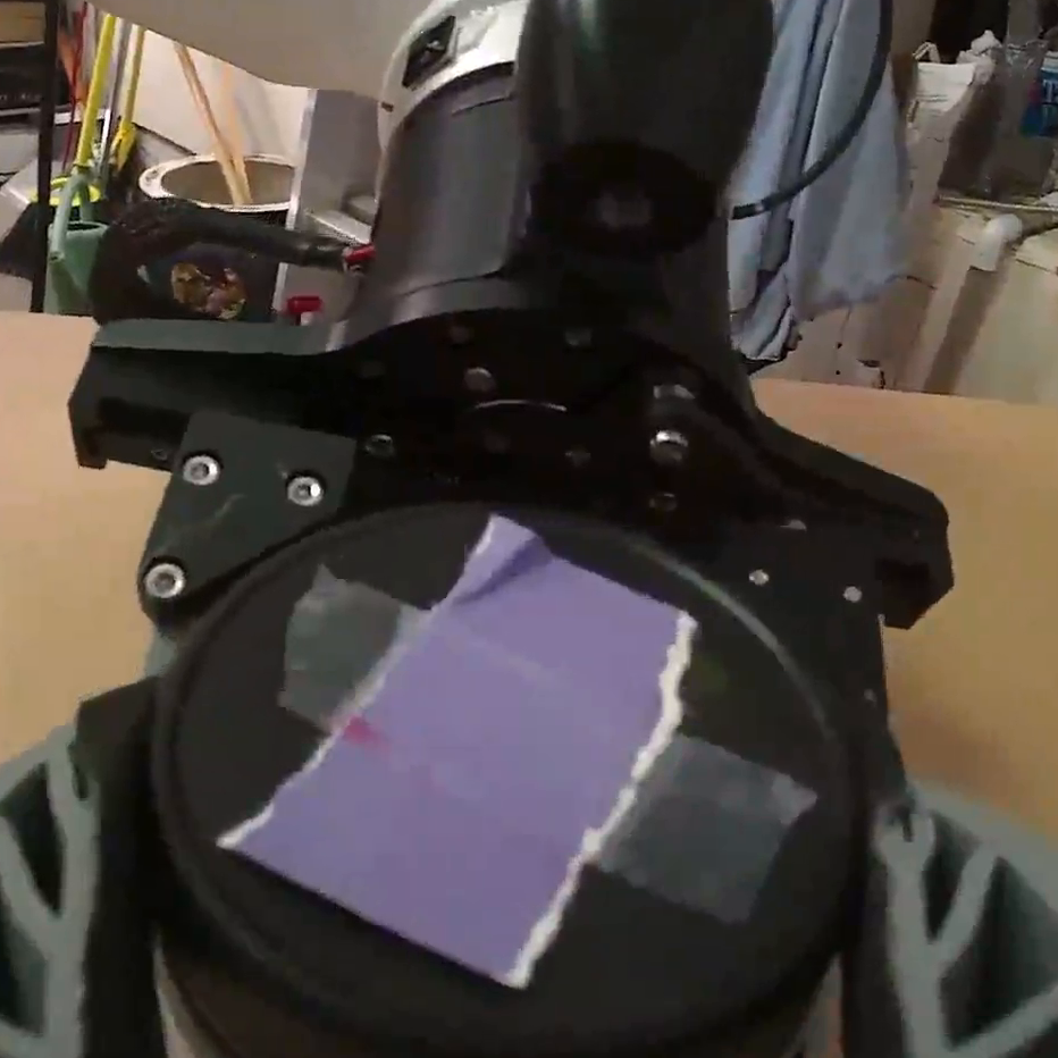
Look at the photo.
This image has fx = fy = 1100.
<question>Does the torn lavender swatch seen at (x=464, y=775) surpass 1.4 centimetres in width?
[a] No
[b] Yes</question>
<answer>[b] Yes</answer>
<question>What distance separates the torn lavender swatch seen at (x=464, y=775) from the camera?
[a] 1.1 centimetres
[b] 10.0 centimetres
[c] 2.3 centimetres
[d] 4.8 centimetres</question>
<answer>[b] 10.0 centimetres</answer>
